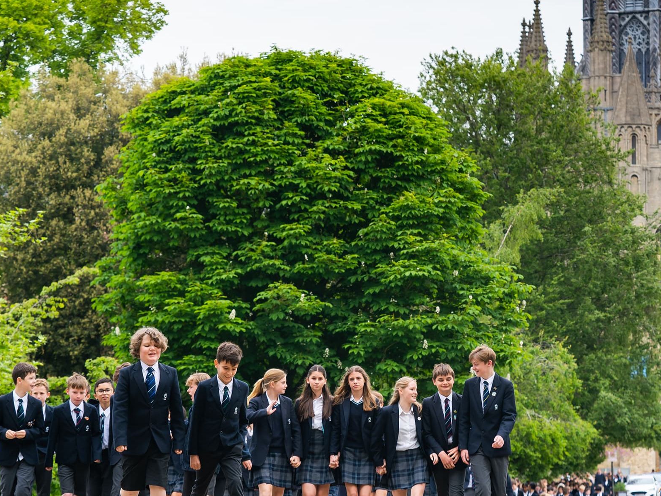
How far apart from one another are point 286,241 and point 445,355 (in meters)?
3.94

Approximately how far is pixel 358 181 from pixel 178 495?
15.1 meters

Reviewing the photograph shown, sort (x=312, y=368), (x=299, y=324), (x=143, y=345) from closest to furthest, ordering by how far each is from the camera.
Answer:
(x=143, y=345) → (x=312, y=368) → (x=299, y=324)

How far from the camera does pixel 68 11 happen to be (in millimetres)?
41366

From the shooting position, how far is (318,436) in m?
14.3

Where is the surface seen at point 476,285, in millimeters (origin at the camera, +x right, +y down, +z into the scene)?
(3109, 796, 27899)

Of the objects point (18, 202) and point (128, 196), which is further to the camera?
point (18, 202)

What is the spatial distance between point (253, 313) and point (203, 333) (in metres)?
1.39

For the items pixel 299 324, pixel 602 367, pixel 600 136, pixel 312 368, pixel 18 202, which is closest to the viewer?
pixel 312 368

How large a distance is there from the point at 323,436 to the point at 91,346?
2094 cm

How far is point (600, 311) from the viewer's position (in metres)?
45.8

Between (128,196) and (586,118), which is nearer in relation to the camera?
(128,196)

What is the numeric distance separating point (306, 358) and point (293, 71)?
6.83m

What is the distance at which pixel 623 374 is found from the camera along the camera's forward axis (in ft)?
153

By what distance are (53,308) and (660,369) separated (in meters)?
28.1

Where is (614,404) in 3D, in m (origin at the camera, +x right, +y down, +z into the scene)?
(9.54, 5.25, 44.03)

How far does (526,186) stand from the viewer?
4737 cm

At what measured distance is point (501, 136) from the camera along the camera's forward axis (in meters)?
47.8

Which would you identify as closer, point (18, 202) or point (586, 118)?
point (18, 202)

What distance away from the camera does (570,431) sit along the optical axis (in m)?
37.1

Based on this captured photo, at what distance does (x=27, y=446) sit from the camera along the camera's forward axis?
14415mm

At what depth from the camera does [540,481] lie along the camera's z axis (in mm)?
44450

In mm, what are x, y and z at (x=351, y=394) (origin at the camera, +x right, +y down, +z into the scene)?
(227, 1583, 14233)
